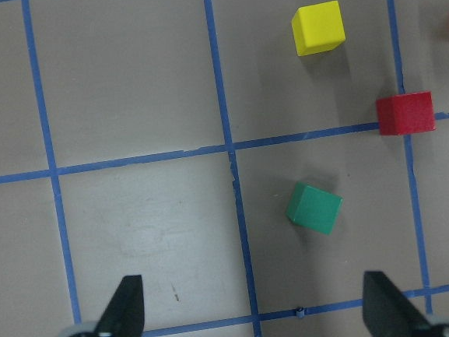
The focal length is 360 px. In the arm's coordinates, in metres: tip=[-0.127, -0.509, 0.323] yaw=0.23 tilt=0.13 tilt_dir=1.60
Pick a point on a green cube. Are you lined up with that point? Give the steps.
Green cube: pixel (314, 208)
Spot straight below the gripper: (227, 196)
Error right in the image ≈ 0.104 m
Error up in the image ≈ -0.010 m
Image right, in the arm's axes = (cos(yaw), sin(yaw)) = (cos(0.23), sin(0.23)) = (0.974, 0.228)
Image up, in the arm's axes = (-sin(yaw), cos(yaw)) = (-0.228, 0.974)
Move = error right × image right + error up × image up = 0.104 × (0.974, 0.228) + (-0.010) × (-0.228, 0.974) = (0.104, 0.014) m
New position = tip + move = (-0.127, -0.509) + (0.104, 0.014) = (-0.023, -0.495) m
Distance to move = √(0.104² + 0.014²) = 0.105 m
Lined up (within 0.02 m)? 0.105 ≥ 0.02, so no
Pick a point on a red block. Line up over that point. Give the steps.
Red block: pixel (404, 114)
Spot straight below the gripper: (227, 196)
Error right in the image ≈ 0.217 m
Error up in the image ≈ 0.102 m
Image right, in the arm's axes = (cos(yaw), sin(yaw)) = (cos(0.23), sin(0.23)) = (0.974, 0.228)
Image up, in the arm's axes = (-sin(yaw), cos(yaw)) = (-0.228, 0.974)
Move = error right × image right + error up × image up = 0.217 × (0.974, 0.228) + 0.102 × (-0.228, 0.974) = (0.188, 0.149) m
New position = tip + move = (-0.127, -0.509) + (0.188, 0.149) = (0.061, -0.360) m
Distance to move = √(0.188² + 0.149²) = 0.240 m
Lined up before the move (within 0.02 m)? 0.240 ≥ 0.02, so no
